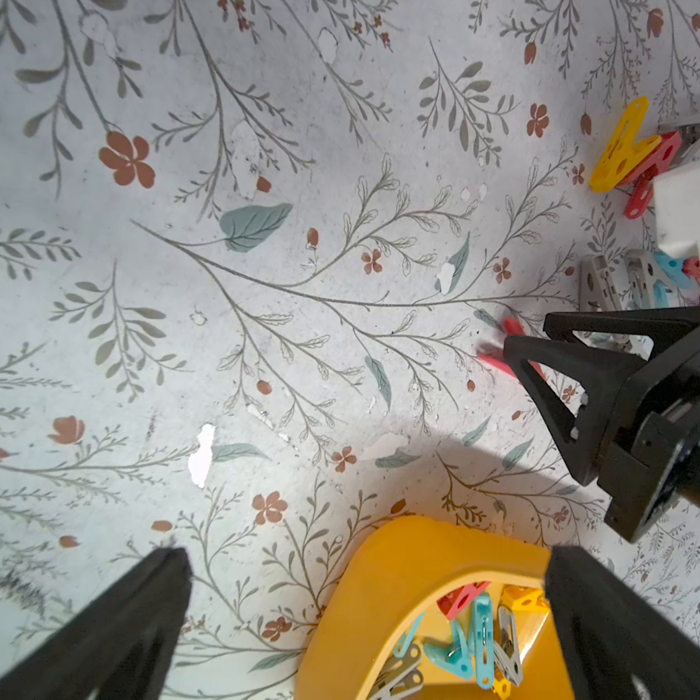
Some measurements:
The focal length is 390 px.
what in-plane offset gets the end effector aligned with the teal-blue clothespin located at x=454, y=659 in the wrist cam view
Answer: The lateral and vertical move bringing the gripper in line with the teal-blue clothespin located at x=454, y=659 is 2 inches to the right and 9 inches down.
Is the yellow clothespin located at x=625, y=152 still farther away than 3 inches along the line the tool tip is pointing?
Answer: Yes
For alignment with the yellow clothespin located at x=625, y=152, what lateral step should the arm take?
Answer: Measured sideways from the fingers, the position of the yellow clothespin located at x=625, y=152 is 6 inches to the right.
By how much should the gripper move forward to bring its tips level with the teal-blue clothespin located at x=454, y=659?
Answer: Along the gripper's pointing direction, the teal-blue clothespin located at x=454, y=659 lies ahead of the fingertips by 4 inches.
